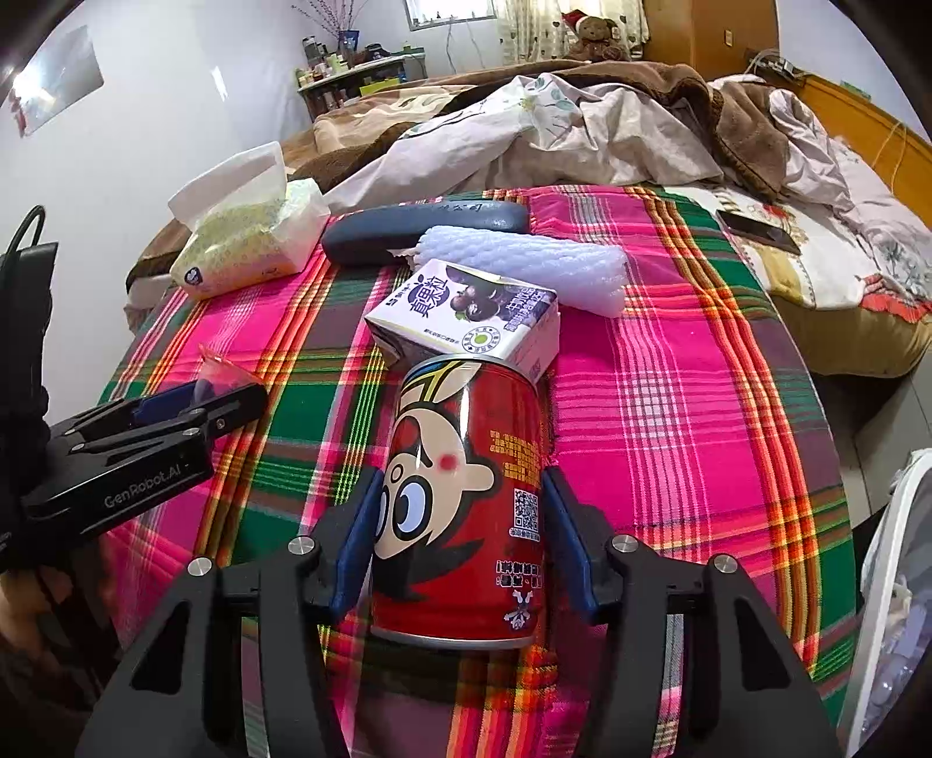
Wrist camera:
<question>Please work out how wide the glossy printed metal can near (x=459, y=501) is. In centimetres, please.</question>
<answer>The glossy printed metal can near (x=459, y=501): about 4.5 centimetres.</answer>
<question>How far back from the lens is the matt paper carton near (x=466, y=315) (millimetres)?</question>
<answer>Around 140 millimetres.</answer>
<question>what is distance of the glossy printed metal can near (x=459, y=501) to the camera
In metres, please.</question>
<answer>Close to 0.088 metres.</answer>
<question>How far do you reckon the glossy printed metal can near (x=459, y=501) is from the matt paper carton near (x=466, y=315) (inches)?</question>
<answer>I'd say 3.1 inches.</answer>
